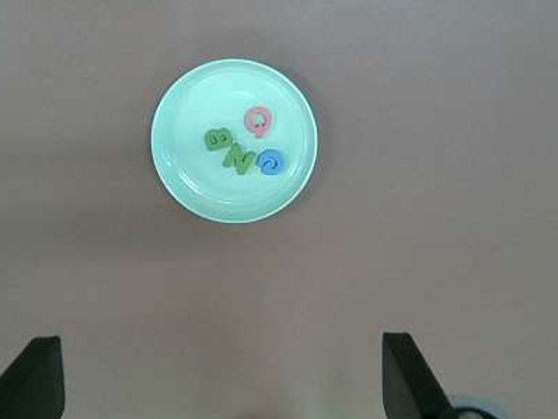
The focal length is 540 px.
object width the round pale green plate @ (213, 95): 19.8 cm
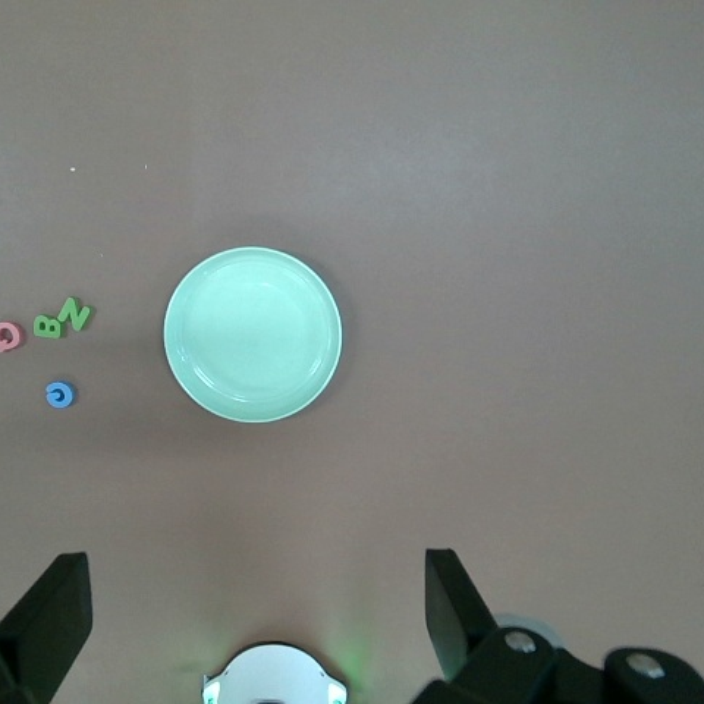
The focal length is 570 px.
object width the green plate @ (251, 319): 19.7 cm
